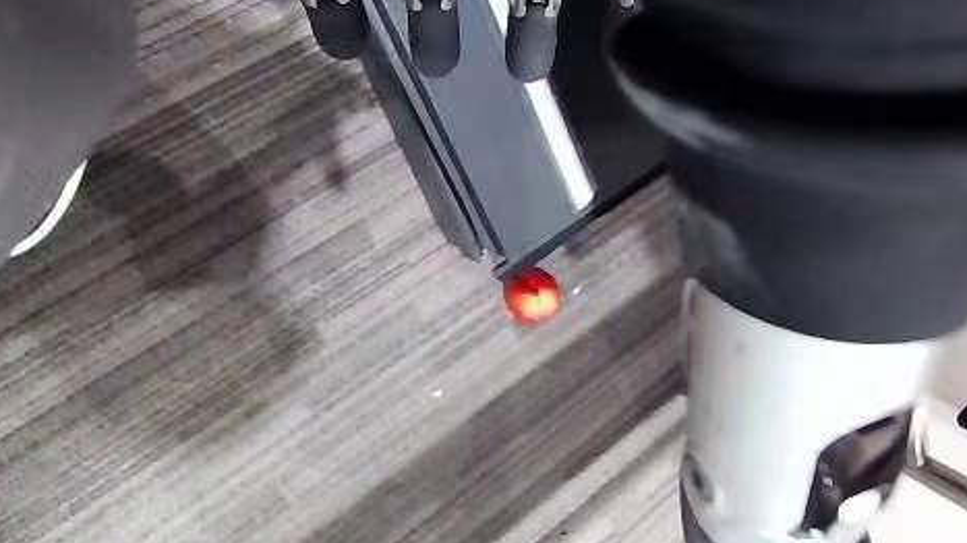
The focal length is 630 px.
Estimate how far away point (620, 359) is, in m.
0.78
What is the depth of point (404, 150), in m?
0.61
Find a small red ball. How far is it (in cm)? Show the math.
Pixel: (533, 299)
Endpoints: (506, 309), (558, 283)
Size in the image = √((558 − 506)² + (309 − 283)²) = 58 px
True size ≈ 6.2 cm
Depth = focal length × true size / size in the image = 630 × 6.2 / 58 = 67.3 cm
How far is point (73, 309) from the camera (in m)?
0.54
